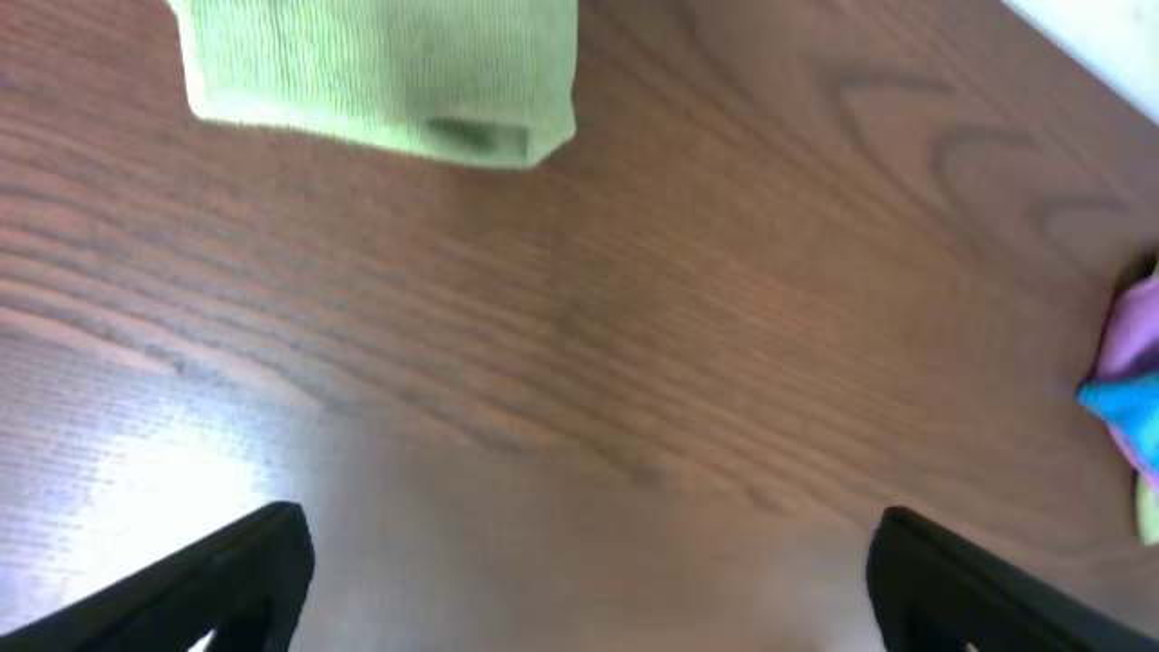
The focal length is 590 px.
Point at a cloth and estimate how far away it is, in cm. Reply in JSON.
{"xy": [428, 78], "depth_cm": 21.3}
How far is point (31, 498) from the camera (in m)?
0.233
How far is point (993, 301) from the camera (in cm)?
41.0
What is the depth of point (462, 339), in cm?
28.4
